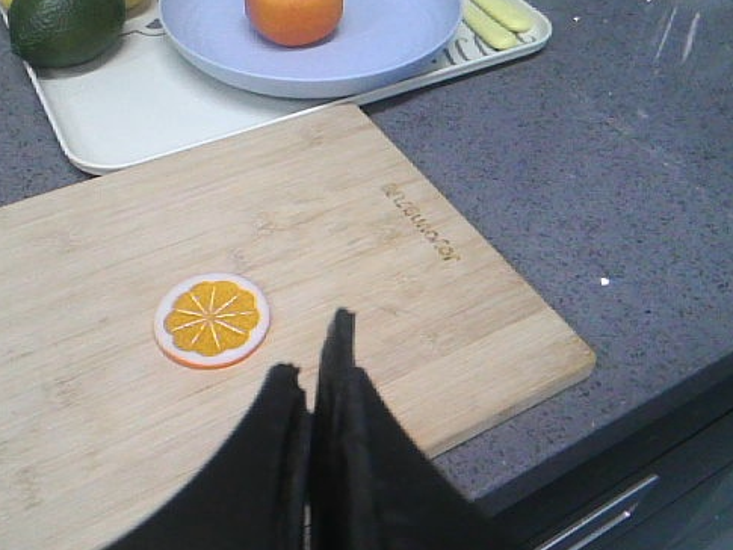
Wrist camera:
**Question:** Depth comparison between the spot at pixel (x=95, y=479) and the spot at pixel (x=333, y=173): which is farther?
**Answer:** the spot at pixel (x=333, y=173)

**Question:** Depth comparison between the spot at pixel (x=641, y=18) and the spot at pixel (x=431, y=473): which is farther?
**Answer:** the spot at pixel (x=641, y=18)

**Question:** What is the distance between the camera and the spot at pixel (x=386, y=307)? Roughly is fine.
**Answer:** ~15 in

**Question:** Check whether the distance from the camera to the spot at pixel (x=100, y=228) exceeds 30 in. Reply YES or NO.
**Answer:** NO

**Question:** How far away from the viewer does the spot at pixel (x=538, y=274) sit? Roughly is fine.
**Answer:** ~16 in

